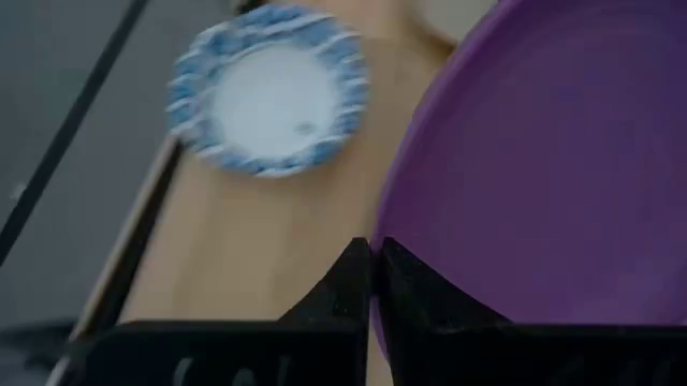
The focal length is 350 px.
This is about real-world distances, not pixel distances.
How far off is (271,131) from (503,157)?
0.902 ft

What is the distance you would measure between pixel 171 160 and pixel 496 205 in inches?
14.26

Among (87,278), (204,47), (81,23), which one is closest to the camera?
(204,47)

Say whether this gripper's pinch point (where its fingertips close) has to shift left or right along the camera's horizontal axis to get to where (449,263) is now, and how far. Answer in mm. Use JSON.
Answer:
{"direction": "right", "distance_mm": 28}

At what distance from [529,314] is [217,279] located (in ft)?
0.874

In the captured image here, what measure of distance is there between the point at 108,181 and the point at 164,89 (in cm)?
43.0

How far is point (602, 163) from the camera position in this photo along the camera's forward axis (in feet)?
0.424

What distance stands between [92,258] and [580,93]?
152.8 centimetres

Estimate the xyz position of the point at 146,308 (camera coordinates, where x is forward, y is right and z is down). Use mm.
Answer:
(317, -183, 103)

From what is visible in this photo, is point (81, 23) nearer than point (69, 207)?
No

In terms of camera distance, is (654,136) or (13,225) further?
(13,225)

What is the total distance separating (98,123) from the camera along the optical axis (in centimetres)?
139.5

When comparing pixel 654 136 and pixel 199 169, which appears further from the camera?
pixel 199 169

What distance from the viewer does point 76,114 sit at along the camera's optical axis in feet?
4.628

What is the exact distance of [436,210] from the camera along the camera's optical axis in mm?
120

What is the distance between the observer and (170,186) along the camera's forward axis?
36.5 centimetres

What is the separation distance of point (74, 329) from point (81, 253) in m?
1.130

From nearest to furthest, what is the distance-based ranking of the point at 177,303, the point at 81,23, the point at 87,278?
1. the point at 177,303
2. the point at 87,278
3. the point at 81,23

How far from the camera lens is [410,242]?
12.0 cm

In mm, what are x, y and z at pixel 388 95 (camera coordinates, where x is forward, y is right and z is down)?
(366, 44, -106)

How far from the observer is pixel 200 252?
12.97 inches

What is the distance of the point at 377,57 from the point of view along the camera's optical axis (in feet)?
1.245

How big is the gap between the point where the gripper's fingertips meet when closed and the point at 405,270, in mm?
29

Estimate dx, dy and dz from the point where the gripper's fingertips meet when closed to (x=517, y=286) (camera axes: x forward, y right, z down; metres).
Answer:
(0.030, 0.059, 0.017)

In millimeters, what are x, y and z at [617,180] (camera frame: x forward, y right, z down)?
(133, 105, -6)

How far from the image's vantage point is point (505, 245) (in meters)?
0.132

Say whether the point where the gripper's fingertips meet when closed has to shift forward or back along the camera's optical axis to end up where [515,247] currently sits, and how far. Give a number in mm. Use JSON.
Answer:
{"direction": "forward", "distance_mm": 24}
